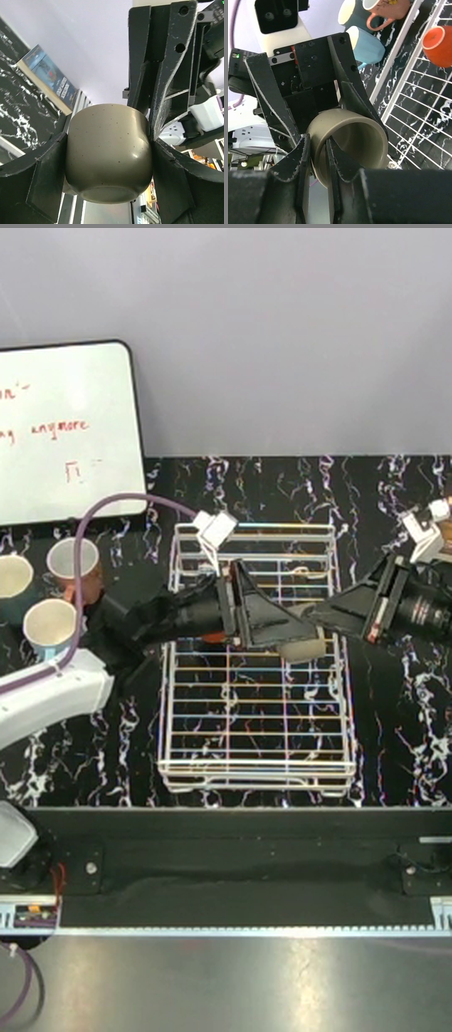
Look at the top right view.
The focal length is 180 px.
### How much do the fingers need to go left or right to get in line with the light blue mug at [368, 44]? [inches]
My estimate is 5.1 inches to the right.

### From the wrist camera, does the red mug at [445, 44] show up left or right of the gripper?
Easy: right.

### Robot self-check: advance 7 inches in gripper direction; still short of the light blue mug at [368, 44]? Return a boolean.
true

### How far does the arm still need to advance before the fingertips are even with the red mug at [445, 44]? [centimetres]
18.3 centimetres along the approach axis.

